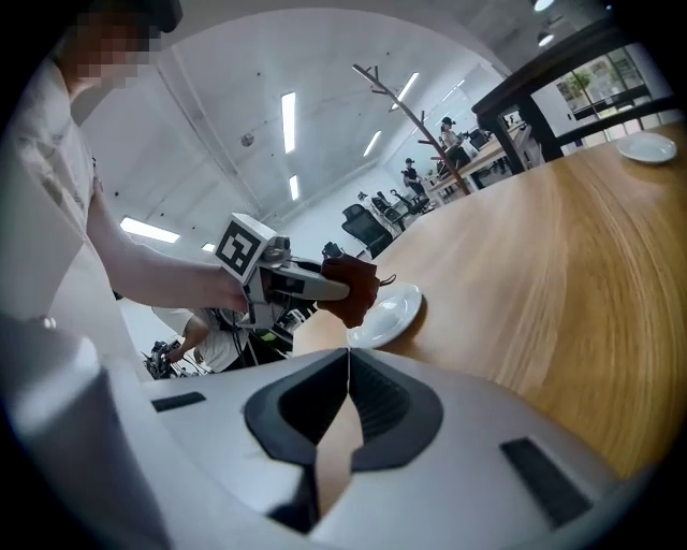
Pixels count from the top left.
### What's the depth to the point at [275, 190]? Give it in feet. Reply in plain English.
Depth: 13.6 ft.

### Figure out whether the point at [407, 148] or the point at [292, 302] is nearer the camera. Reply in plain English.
It looks like the point at [292, 302] is nearer.

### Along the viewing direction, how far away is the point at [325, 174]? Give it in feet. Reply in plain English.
Roughly 16.2 ft.

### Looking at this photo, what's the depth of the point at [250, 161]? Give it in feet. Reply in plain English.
Around 8.8 ft.

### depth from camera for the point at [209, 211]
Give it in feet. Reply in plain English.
It's 8.9 ft away.

